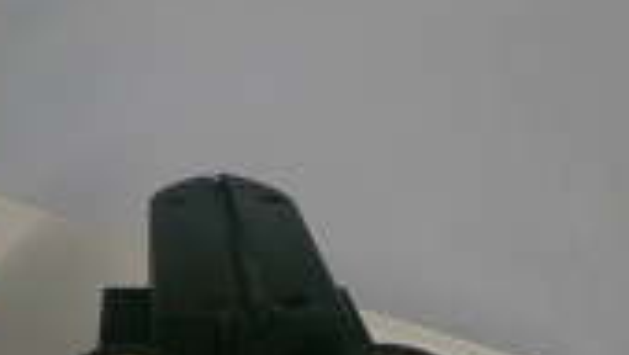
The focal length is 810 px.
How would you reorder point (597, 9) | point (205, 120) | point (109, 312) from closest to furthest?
point (109, 312)
point (205, 120)
point (597, 9)

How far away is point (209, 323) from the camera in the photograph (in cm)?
7.8

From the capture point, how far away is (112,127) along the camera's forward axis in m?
0.17

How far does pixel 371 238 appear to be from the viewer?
0.18 meters

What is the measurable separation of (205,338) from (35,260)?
0.06m

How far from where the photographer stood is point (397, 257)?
0.18 meters

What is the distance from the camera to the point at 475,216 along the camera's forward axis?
0.19m

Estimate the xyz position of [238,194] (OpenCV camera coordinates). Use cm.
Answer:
(-1.0, 0.2, 10.5)

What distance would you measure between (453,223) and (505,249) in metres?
0.01

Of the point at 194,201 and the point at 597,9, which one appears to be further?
the point at 597,9

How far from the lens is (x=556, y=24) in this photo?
8.57 inches

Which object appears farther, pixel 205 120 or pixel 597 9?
pixel 597 9

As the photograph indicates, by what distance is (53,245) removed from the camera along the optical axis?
0.12 metres

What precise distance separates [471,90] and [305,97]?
1.63 inches

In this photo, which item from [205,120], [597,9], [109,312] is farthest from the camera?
[597,9]

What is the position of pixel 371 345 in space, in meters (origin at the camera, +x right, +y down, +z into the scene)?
(0.005, 0.016, 0.079)

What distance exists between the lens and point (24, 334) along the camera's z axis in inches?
4.63

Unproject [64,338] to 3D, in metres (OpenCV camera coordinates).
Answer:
(-0.039, 0.025, 0.120)

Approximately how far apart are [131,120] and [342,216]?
49mm

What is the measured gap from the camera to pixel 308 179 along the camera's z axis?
0.581 feet

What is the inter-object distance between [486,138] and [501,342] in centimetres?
4.7

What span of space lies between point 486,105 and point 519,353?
2.28 inches
